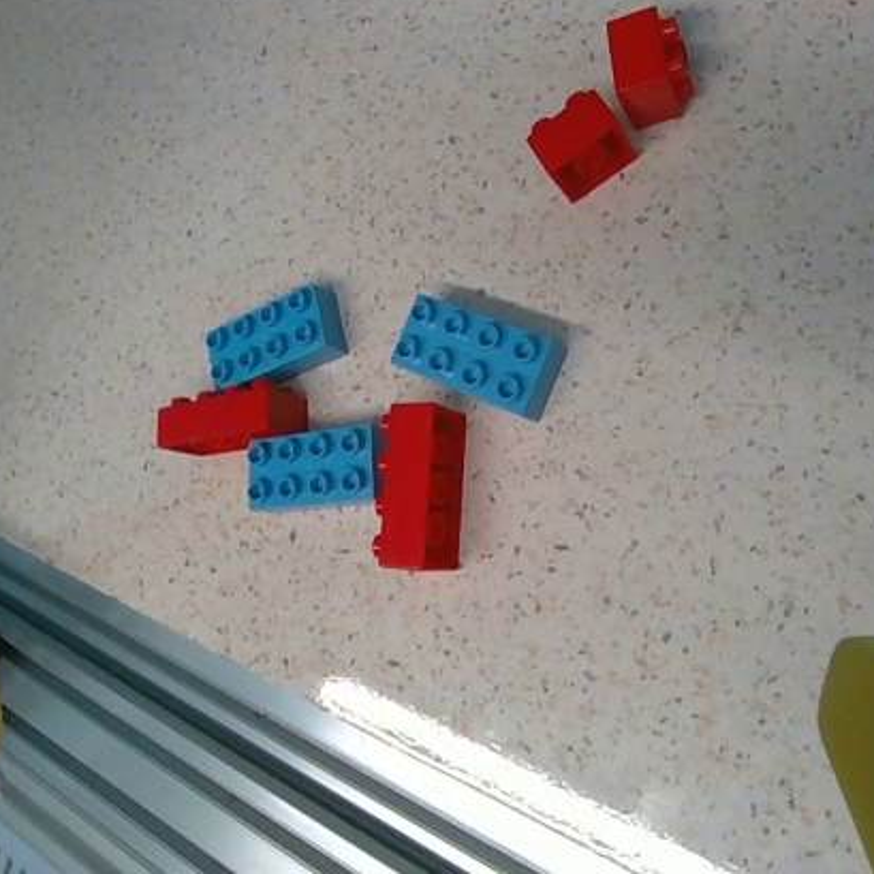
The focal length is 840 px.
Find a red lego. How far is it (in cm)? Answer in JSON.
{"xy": [422, 466], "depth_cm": 31.7}
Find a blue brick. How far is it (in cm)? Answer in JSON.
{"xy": [479, 355], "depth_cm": 32.8}
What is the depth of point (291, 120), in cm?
42.7
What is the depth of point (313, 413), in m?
0.385
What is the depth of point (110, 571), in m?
0.427
